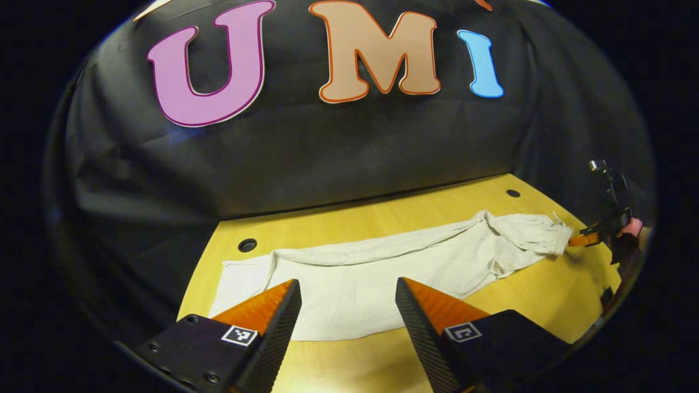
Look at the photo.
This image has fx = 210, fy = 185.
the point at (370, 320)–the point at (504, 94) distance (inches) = 30
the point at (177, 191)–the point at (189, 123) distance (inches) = 9
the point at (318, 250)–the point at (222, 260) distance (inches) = 10
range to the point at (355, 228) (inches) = 20
